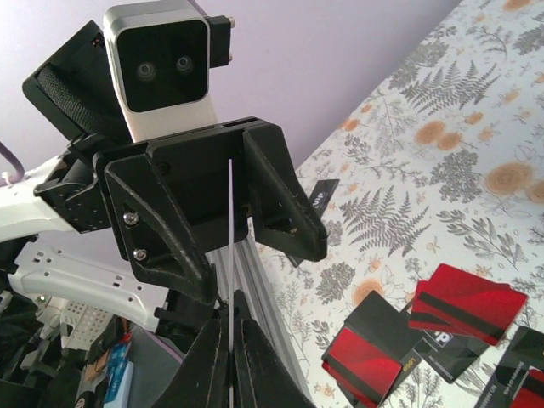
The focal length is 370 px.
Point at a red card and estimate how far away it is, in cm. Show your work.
Pixel: (364, 370)
Edges: (329, 348), (389, 389)
Apparent span = sqrt((389 - 329)^2 + (389 - 348)^2) = 73 px
True span ≈ 8.1 cm
Depth = focal length * true span / apparent span = 370 * 8.1 / 73 = 41.1 cm
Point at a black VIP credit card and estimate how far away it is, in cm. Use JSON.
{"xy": [326, 186], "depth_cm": 62.4}
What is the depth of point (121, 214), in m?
0.18
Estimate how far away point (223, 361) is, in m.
0.07
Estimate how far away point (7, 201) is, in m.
0.34
